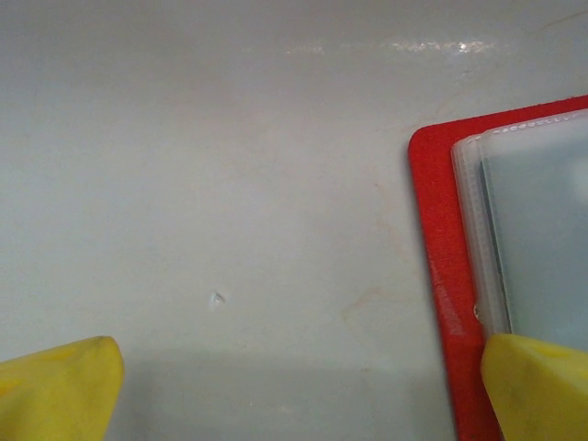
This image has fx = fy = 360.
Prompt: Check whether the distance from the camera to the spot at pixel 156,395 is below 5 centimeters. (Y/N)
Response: N.

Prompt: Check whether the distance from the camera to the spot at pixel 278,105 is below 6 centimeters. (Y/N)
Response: N.

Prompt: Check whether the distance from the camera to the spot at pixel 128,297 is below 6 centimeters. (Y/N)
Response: N.

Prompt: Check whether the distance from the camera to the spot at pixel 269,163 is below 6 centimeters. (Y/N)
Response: N.

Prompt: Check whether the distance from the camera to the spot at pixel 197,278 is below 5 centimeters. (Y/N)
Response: N.

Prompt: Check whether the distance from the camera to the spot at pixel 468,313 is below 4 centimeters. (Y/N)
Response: N.

